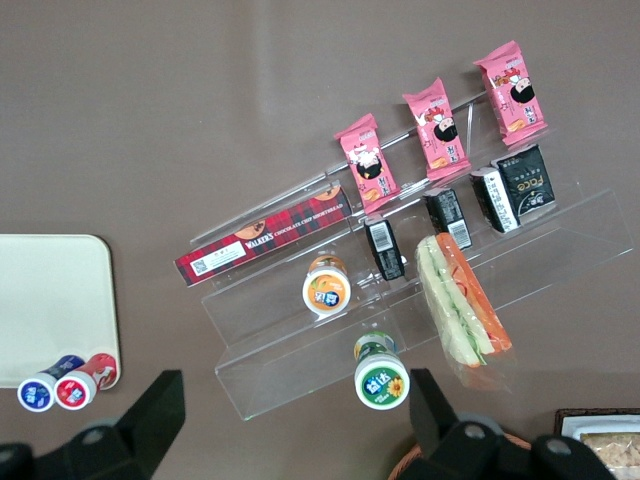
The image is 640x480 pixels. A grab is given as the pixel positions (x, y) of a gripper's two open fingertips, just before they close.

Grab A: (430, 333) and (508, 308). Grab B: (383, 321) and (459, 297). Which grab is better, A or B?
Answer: A

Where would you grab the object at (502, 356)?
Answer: [[427, 323], [510, 309]]

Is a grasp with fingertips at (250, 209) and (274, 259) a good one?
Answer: Yes

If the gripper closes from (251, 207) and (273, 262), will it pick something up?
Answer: Yes

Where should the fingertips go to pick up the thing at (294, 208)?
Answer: [[255, 211], [275, 255]]

